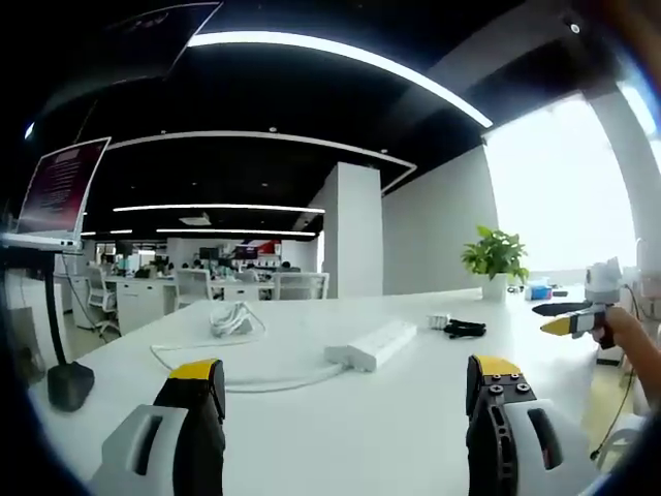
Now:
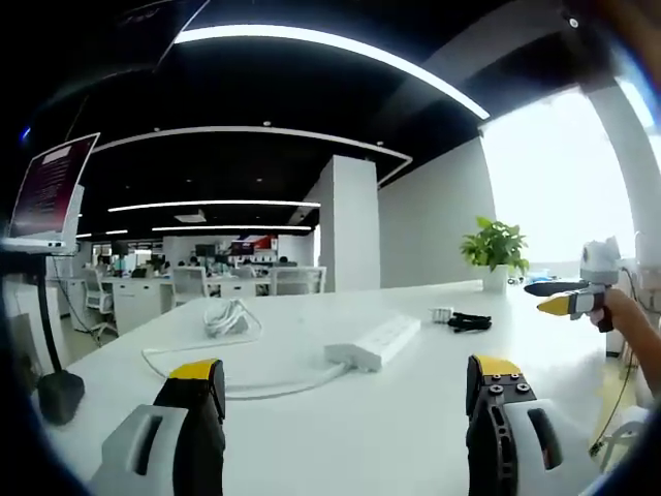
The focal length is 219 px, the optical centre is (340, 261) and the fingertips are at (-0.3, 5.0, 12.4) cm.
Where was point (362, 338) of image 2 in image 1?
[359, 341]
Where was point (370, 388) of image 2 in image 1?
[367, 386]
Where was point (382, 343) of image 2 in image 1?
[378, 346]
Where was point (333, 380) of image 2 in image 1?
[330, 378]
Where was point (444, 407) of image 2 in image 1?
[440, 409]
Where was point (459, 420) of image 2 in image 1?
[458, 420]
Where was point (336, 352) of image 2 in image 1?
[334, 353]
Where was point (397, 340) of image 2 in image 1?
[392, 344]
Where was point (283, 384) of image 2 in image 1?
[283, 380]
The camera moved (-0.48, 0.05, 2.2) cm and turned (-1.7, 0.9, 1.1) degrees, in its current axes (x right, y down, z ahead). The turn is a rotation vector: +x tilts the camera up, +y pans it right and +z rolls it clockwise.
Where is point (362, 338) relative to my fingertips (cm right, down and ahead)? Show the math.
In image 1: (359, 341)
Lens distortion: small
Without the rotation = (359, 341) rotated by (1.7, -0.9, -1.1) degrees = (357, 333)
Parallax in x = 357 - 362 = -5 px, too small to triangulate
Estimated depth ≈ 31.4 cm
Right of the camera ≈ 3.2 cm
Down from the camera ≈ 11.6 cm
From the fingertips = (right, down, depth) - fingertips = (3.2, 11.6, 31.4) - (-0.3, 5.0, 12.4) = (3.5, 6.6, 19.0) cm
Between the fingers? no
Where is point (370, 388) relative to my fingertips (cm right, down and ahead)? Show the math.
In image 1: (367, 386)
Lens distortion: significant, but it mostly cancels in the depth
Without the rotation = (367, 386) rotated by (1.7, -0.9, -1.1) degrees = (365, 377)
Parallax in y = 377 - 388 = -11 px
Pixels from centre = 377 - 261 = 116 px
Depth = (focal length × move down - pixels from centre × move ahead) / parallax = (219 × 0.05 - 116 × 2.2) / (-11) = (10.95 - 255.2) / (-11) = -244.25 / (-11) = 22.2 cm
Right of the camera ≈ 3.4 cm
Down from the camera ≈ 14.6 cm
From the fingertips = (right, down, depth) - fingertips = (3.4, 14.6, 22.2) - (-0.3, 5.0, 12.4) = (3.7, 9.6, 9.8) cm
Between the fingers? no
